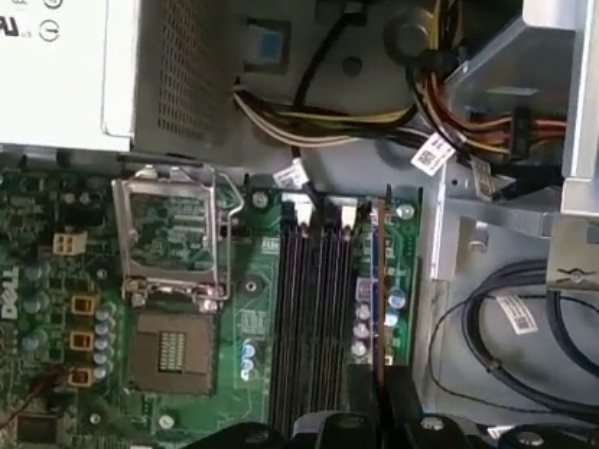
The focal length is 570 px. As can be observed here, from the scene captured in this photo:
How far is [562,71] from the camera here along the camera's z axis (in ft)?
0.575

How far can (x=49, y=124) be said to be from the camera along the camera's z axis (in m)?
0.143

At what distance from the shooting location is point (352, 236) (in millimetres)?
281

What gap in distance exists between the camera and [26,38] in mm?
142

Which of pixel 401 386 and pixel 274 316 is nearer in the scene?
pixel 401 386

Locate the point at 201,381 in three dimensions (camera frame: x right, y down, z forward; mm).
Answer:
(-49, 80, 292)

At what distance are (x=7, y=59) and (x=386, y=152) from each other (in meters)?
0.186

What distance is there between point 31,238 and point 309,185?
0.467ft

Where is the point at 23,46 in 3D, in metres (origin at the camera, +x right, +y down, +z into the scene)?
(-0.066, -0.043, 0.142)

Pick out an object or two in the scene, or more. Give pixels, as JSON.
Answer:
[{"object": "ram", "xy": [377, 308]}]

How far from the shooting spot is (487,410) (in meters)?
0.295

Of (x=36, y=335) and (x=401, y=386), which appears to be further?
(x=36, y=335)

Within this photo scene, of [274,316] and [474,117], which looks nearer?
[474,117]

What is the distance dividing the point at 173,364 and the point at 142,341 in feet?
0.065

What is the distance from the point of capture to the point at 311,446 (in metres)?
0.115

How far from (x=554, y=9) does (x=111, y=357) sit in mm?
255

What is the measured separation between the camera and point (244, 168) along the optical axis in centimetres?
29.3

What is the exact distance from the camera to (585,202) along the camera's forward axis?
0.134 meters
